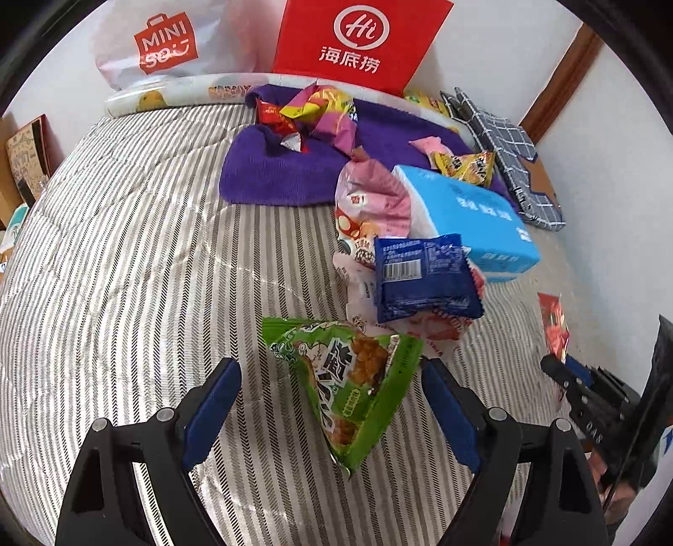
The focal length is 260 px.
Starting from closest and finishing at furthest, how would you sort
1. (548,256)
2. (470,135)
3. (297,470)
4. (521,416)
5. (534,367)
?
(297,470)
(521,416)
(534,367)
(548,256)
(470,135)

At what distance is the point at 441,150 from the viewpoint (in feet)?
1.00

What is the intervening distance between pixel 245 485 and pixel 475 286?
0.17 meters

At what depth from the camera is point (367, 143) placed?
29.0 centimetres

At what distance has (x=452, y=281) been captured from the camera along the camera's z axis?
0.13 metres

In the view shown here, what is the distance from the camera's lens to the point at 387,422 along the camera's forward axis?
0.09 meters

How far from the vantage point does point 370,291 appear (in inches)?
6.06

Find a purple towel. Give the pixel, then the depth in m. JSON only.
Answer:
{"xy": [278, 168], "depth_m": 0.175}

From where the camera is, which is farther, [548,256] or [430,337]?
[548,256]

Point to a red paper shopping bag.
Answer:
[358,42]

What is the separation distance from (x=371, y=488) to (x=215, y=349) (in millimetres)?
124

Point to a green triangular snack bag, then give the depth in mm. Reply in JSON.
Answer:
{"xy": [353, 382], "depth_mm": 96}

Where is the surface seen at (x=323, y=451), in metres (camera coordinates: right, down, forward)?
(-0.005, 0.089, 0.125)

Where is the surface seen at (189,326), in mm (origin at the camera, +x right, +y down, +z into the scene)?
(-85, 21, 137)

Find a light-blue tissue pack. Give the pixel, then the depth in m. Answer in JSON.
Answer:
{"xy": [475, 214], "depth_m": 0.174}

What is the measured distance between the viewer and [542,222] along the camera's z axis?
349 mm

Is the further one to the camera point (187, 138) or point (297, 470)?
point (187, 138)

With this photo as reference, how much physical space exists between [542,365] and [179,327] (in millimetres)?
297

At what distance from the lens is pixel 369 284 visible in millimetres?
158

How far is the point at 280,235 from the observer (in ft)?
0.62

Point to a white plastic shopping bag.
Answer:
(168, 46)

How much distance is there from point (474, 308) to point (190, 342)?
0.536ft

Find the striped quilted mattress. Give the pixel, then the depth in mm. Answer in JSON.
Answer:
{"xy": [126, 261], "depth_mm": 142}
